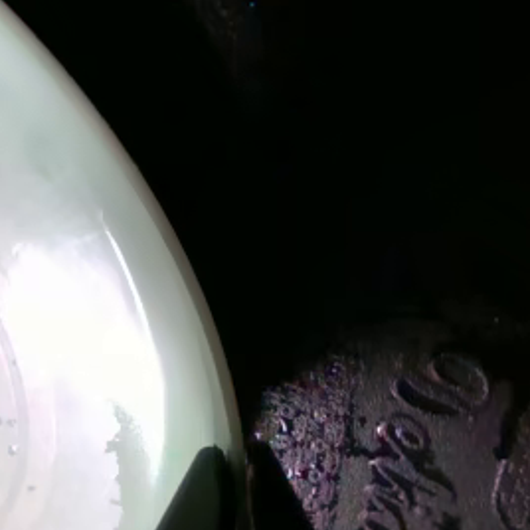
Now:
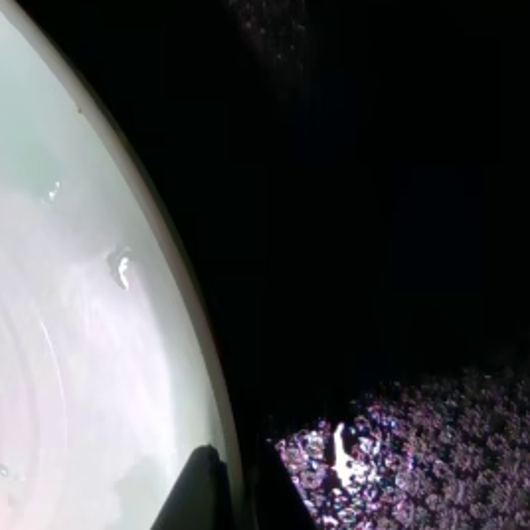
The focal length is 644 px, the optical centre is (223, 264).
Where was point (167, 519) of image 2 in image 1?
on the gripper
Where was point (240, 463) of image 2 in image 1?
on the gripper
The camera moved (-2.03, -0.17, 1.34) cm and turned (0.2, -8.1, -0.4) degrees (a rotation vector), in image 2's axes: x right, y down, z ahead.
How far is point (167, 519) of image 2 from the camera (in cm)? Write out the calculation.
Match in image 1: it moves with the camera, so can't triangulate
Depth by eye ≈ 7.0 cm
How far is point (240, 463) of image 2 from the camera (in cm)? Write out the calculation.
Match in image 1: it moves with the camera, so can't triangulate
Depth by eye ≈ 8.6 cm
